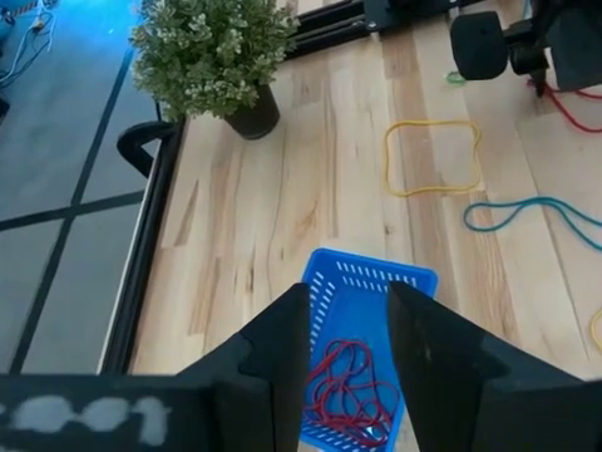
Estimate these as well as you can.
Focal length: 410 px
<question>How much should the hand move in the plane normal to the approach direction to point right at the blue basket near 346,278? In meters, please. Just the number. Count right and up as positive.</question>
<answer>0.019, -0.121</answer>
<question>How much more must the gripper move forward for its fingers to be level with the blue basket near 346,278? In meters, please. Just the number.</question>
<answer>0.255</answer>
